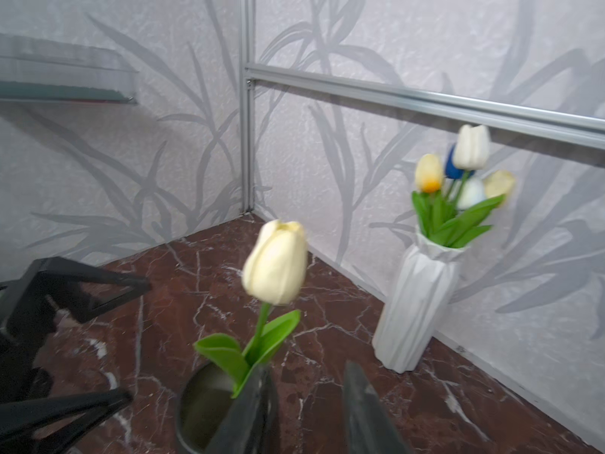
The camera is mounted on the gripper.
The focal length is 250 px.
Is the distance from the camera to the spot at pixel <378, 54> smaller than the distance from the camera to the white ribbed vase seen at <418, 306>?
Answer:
No
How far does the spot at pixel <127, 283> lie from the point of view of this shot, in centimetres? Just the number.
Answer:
24
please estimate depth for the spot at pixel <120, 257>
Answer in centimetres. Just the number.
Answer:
69
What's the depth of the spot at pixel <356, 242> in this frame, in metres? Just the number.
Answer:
0.64
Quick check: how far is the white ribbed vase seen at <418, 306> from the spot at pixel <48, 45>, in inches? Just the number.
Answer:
29
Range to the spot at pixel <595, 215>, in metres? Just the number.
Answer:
0.34
